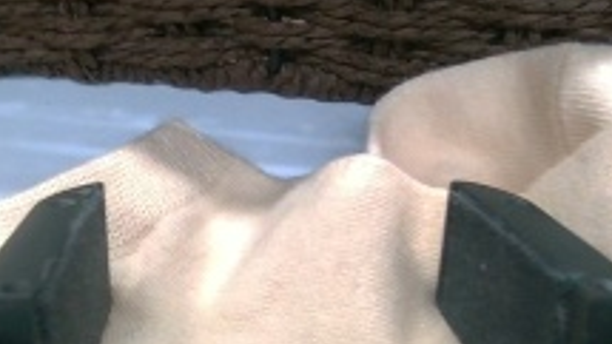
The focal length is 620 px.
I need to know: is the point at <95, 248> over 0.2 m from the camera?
No.
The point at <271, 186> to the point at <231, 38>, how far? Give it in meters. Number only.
0.049
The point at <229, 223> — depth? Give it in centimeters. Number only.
9.9
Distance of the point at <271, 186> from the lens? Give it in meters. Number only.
0.109
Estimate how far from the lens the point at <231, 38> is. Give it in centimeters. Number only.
14.3
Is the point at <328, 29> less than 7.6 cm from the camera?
No.
